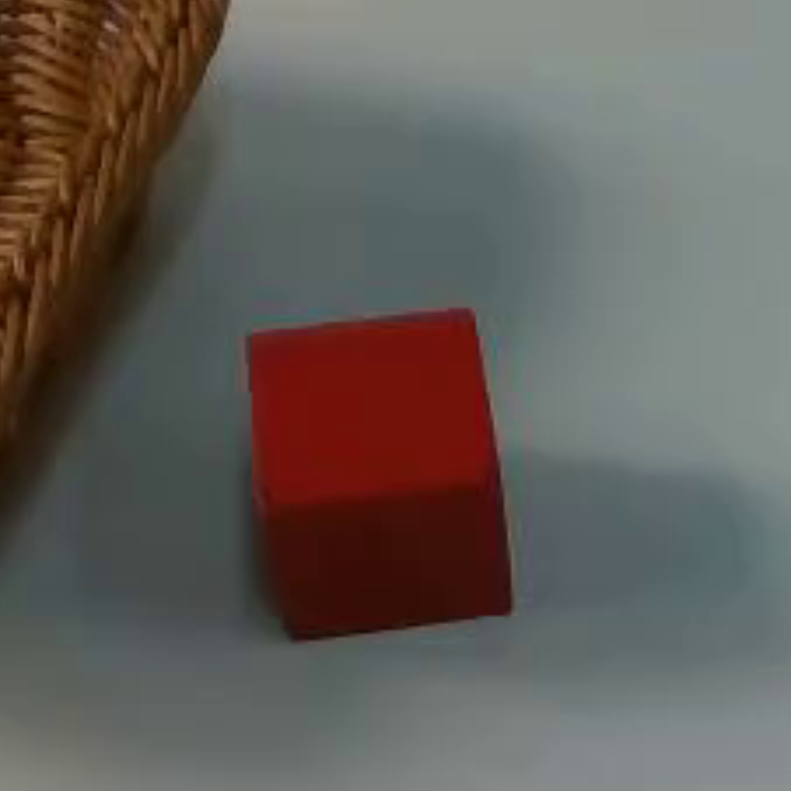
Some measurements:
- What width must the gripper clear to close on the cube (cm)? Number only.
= 5.0
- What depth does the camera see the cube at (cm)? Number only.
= 42.6
